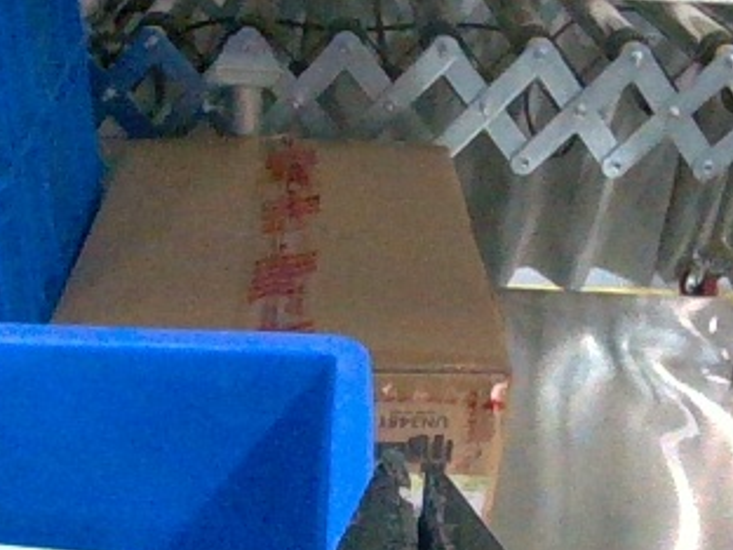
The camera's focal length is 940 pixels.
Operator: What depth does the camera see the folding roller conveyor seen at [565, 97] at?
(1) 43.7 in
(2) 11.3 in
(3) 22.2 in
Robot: (1)
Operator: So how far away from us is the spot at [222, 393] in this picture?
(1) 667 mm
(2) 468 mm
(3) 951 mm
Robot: (2)
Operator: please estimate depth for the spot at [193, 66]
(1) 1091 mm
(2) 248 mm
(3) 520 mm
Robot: (1)
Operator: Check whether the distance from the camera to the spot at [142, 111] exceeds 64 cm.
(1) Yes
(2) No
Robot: (1)
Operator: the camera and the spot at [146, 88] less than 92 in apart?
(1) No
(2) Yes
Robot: (2)
